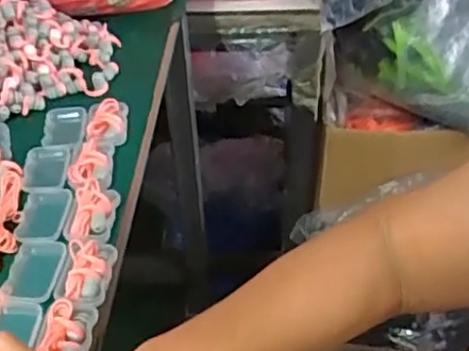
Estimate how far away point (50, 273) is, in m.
0.440
